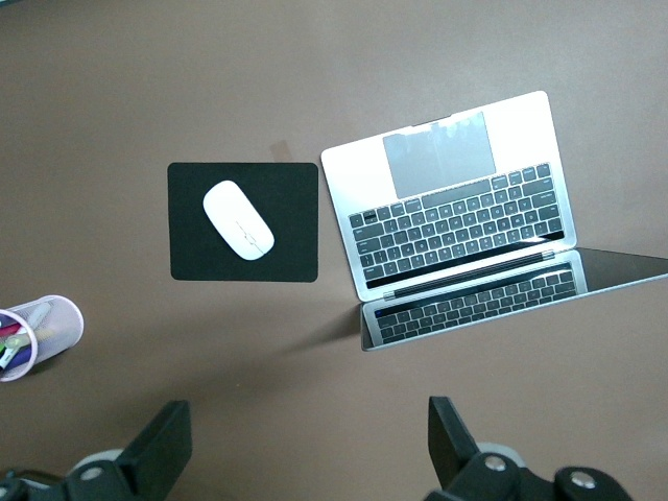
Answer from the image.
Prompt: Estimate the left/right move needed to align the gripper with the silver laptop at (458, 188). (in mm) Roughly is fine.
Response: Roughly 170 millimeters to the right for the silver laptop at (458, 188).

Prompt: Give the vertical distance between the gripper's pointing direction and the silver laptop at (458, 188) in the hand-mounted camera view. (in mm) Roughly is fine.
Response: Jog 117 millimeters up.

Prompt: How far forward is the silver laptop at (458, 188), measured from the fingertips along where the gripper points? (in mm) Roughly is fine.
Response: I'd say 380 millimeters.

